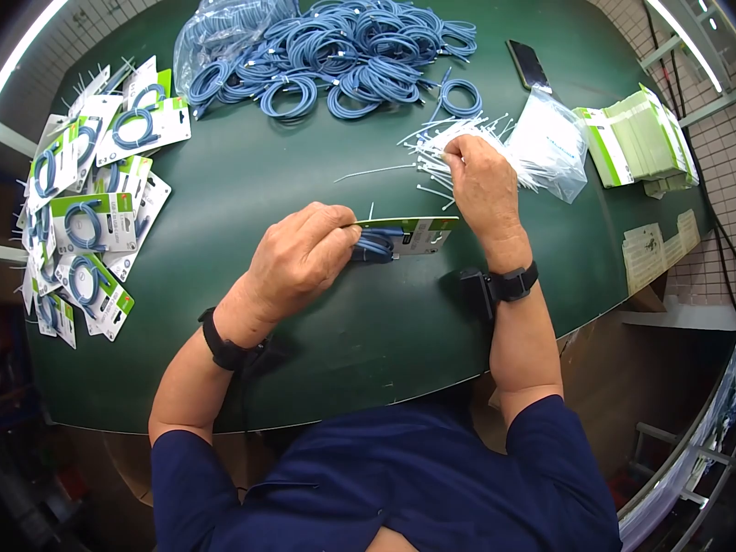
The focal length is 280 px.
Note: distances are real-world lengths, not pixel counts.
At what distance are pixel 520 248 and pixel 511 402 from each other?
20.7 centimetres

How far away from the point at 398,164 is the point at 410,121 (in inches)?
3.65

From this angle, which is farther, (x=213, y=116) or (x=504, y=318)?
(x=213, y=116)

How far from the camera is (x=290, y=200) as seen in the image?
14.52 inches

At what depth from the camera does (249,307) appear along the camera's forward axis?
10.15 inches

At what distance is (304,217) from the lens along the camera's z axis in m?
0.236

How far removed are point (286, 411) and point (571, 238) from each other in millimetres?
527

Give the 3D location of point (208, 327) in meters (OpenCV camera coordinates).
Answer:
(-0.172, 0.056, 0.267)

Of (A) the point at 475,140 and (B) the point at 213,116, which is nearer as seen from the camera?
(A) the point at 475,140

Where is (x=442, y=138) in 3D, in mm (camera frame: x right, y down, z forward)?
(112, -207, 380)

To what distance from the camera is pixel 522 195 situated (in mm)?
389

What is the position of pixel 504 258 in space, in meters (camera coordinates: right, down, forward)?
(0.153, -0.019, 0.290)

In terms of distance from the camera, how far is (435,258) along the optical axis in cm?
39.2

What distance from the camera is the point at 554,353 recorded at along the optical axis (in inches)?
11.74

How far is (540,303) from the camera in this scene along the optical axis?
29.9 cm

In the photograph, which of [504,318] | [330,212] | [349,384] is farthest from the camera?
[349,384]

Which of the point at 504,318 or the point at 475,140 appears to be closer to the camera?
the point at 475,140

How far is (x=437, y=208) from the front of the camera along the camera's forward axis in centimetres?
38.0

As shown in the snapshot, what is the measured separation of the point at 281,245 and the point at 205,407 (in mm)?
239

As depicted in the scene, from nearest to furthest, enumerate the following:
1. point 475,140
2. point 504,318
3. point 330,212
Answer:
point 330,212
point 475,140
point 504,318

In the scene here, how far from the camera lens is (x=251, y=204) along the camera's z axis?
0.367 meters

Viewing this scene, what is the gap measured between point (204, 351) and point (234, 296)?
0.073 meters

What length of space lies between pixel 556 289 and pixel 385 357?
0.295 metres
